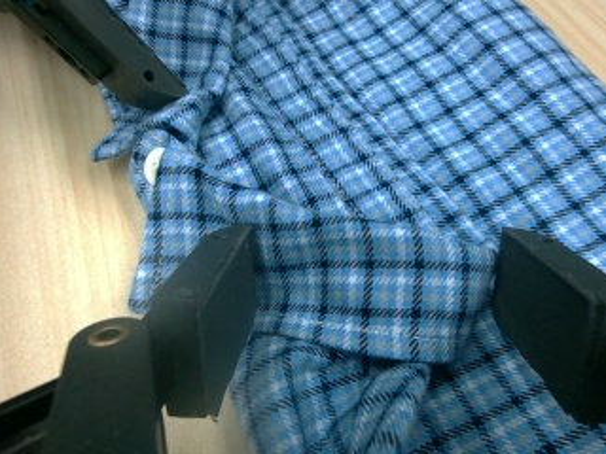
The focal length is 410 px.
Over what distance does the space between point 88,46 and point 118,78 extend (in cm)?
1.0

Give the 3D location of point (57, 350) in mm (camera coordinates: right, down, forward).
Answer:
(-61, 31, 107)

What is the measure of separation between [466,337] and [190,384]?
5.9cm

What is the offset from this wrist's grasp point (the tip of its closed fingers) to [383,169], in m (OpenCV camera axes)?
(0.005, -0.025, 0.005)

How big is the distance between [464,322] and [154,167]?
8.1 centimetres

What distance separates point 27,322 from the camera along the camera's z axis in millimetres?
111

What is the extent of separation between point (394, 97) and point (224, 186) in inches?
3.10

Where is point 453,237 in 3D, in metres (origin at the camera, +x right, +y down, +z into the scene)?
(0.033, 0.002, 0.086)

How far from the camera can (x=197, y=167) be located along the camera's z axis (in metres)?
0.100

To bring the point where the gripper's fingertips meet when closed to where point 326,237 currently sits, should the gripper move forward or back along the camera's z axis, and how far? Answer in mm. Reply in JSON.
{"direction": "back", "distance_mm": 20}

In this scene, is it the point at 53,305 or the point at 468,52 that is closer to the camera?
the point at 53,305

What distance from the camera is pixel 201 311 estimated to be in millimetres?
66

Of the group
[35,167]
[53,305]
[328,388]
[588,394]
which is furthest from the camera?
[35,167]

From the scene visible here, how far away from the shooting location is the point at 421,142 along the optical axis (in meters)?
0.132

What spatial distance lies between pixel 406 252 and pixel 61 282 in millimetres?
92

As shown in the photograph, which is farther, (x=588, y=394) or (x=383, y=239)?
(x=383, y=239)

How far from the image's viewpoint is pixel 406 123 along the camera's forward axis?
138 millimetres

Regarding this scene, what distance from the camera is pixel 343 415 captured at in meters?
0.084

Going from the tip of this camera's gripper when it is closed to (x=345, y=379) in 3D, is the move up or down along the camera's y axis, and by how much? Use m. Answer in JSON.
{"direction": "down", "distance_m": 0.024}

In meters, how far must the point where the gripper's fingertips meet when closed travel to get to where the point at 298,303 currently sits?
0.027

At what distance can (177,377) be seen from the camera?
0.067 m

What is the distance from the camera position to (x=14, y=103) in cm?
14.5

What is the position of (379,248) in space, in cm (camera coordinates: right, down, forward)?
(1.7, 0.5, 8.8)

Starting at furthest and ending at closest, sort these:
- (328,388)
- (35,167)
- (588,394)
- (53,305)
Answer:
1. (35,167)
2. (53,305)
3. (328,388)
4. (588,394)

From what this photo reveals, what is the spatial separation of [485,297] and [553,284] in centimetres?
2.0

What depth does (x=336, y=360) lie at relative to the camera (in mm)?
90
